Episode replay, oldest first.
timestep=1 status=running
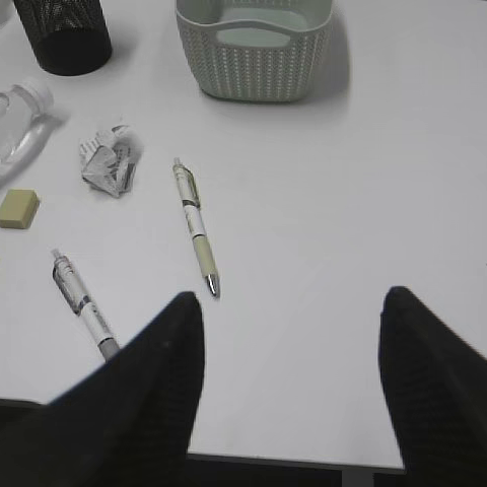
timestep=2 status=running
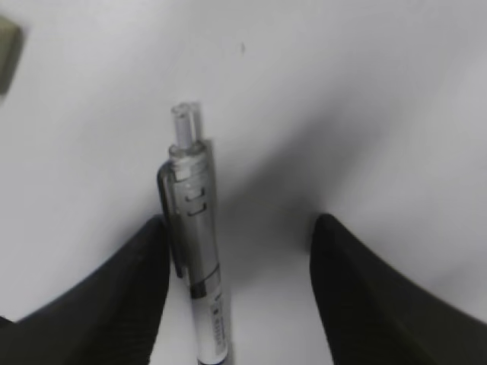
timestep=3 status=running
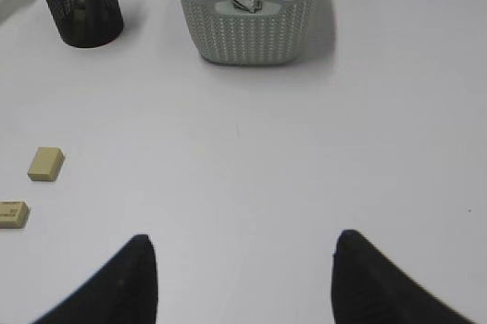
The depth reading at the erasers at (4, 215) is three hundred eighty-six millimetres.
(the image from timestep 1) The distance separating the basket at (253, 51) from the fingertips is three hundred seventy-five millimetres.
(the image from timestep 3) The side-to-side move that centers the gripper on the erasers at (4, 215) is one hundred ninety-nine millimetres to the left.
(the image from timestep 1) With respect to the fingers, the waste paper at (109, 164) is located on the left.
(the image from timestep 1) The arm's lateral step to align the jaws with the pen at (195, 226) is seventy-seven millimetres to the left.
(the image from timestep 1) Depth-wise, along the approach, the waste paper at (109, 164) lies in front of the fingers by three hundred twenty-six millimetres.
